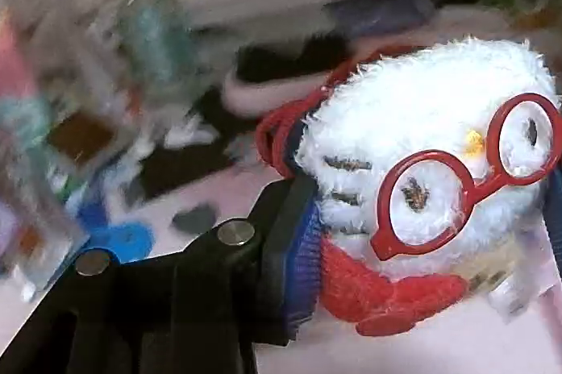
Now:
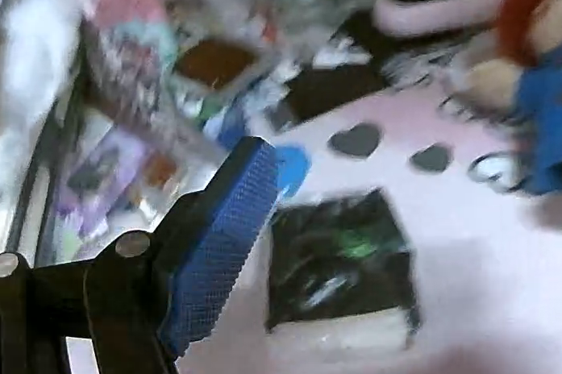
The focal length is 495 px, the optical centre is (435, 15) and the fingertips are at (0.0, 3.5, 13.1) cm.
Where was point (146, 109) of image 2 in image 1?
[15, 184]
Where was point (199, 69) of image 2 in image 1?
[66, 144]
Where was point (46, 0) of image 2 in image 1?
out of view
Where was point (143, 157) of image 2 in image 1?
[14, 228]
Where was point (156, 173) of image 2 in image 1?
[25, 243]
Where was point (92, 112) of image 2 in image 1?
out of view
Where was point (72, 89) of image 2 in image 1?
out of view
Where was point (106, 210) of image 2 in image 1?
out of view
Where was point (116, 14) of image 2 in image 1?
out of view
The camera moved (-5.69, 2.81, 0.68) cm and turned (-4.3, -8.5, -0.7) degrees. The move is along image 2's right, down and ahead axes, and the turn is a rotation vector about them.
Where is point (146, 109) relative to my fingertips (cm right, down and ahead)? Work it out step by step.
Match in image 1: (15, 184)
Lens distortion: too large to triangulate
Estimated depth ≈ 23.4 cm
Right of the camera ≈ -15.8 cm
Down from the camera ≈ 5.1 cm
From the fingertips = (right, down, depth) - fingertips = (-15.8, 5.1, 23.4) - (0.0, 3.5, 13.1) = (-15.8, 1.6, 10.3) cm
Between the fingers? no
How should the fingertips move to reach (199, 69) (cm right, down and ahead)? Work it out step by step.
Match in image 1: (66, 144)
Lens distortion: too large to triangulate
Estimated depth ≈ 28.8 cm
Right of the camera ≈ -15.0 cm
Down from the camera ≈ 3.4 cm
From the fingertips = (right, down, depth) - fingertips = (-15.0, 3.4, 28.8) - (0.0, 3.5, 13.1) = (-15.0, -0.1, 15.7) cm
Between the fingers? no
